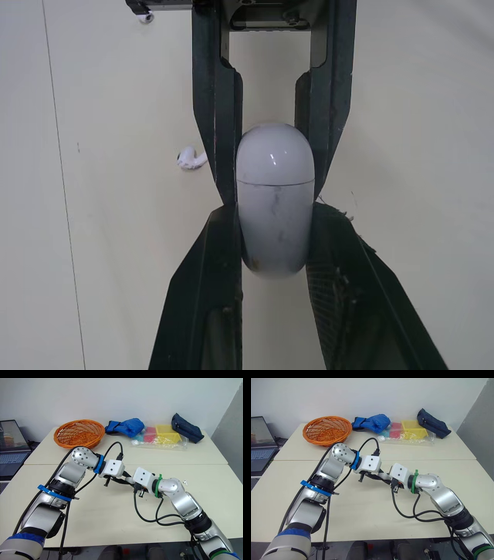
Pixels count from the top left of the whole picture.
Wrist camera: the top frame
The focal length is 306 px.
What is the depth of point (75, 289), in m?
0.241
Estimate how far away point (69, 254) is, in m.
0.254
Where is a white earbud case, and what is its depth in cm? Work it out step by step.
Pixel: (274, 204)
Opposite edges: (237, 200), (313, 200)
Apparent span = 313 - 237 = 76 px
Physical span: about 2.0 cm
Depth = focal length * physical span / apparent span = 306 * 2.0 / 76 = 8.1 cm
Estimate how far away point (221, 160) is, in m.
0.098
